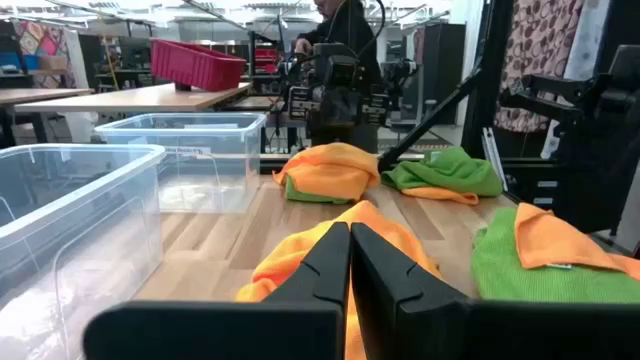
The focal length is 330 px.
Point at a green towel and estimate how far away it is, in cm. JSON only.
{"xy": [447, 170], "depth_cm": 64.2}
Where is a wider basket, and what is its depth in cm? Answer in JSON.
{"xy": [201, 68], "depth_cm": 187.8}
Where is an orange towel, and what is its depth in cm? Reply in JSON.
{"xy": [552, 244], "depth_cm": 36.5}
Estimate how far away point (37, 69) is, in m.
4.286
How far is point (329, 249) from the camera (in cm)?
8.1
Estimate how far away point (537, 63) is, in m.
2.852
